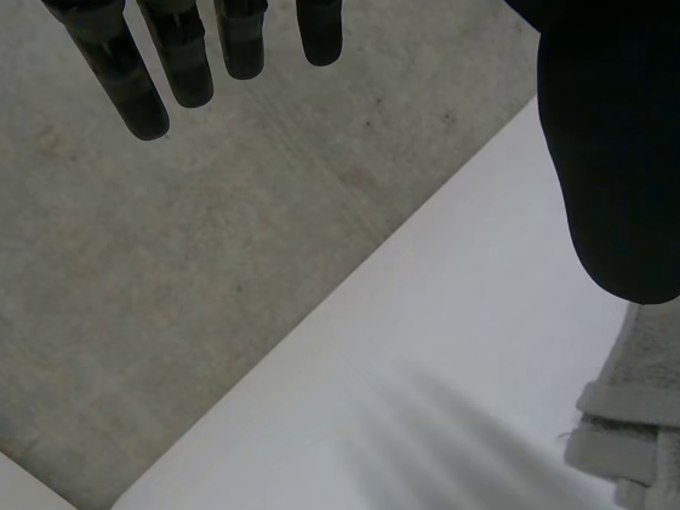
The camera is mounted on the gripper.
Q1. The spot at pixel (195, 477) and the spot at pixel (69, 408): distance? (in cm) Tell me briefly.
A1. The spot at pixel (195, 477) and the spot at pixel (69, 408) are 22.2 cm apart.

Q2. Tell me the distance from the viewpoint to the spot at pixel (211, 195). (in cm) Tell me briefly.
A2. From the viewpoint of this photo, the spot at pixel (211, 195) is 66.0 cm away.

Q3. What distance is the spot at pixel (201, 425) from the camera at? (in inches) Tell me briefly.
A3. From where the picture was taken, the spot at pixel (201, 425) is about 26.2 in away.

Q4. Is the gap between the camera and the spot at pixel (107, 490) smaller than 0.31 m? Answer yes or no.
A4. No.

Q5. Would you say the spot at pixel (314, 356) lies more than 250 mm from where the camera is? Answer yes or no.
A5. Yes.

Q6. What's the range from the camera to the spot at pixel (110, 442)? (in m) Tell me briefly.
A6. From the viewpoint of this photo, the spot at pixel (110, 442) is 0.655 m away.

